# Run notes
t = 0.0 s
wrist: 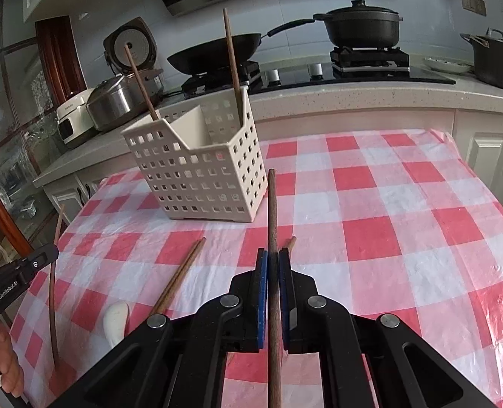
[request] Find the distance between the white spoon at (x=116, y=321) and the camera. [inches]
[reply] 7.7 inches
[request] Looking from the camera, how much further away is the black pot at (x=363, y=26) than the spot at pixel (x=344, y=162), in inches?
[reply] 3.0 inches
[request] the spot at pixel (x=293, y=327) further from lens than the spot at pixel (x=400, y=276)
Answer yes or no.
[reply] No
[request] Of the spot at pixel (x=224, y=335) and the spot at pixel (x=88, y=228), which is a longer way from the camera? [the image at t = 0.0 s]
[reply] The spot at pixel (x=88, y=228)
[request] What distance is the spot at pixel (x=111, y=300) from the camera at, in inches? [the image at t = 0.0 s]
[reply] 9.2 inches
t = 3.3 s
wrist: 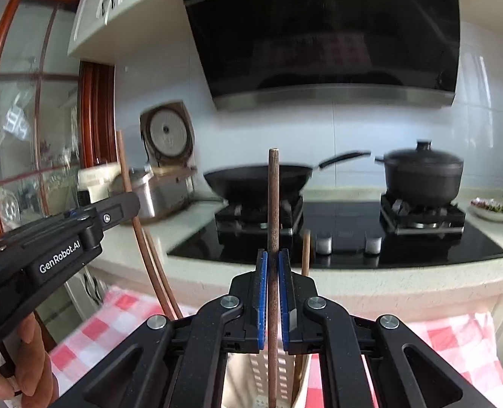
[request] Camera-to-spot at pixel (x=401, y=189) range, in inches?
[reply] 19.0 inches
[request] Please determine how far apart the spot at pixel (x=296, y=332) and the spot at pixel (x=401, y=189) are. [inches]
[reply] 21.6 inches
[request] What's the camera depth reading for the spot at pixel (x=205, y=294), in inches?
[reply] 16.0 inches
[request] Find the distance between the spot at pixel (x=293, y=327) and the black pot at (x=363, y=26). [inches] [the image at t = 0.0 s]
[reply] 26.0 inches
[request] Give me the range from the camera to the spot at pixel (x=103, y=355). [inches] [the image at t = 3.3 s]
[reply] 12.0 inches
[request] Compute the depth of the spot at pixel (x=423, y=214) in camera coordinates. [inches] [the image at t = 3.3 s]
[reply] 17.6 inches
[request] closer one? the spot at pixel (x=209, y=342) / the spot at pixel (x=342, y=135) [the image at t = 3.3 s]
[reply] The spot at pixel (x=209, y=342)
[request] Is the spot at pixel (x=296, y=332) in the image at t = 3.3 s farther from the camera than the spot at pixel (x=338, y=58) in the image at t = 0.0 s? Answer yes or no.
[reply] No
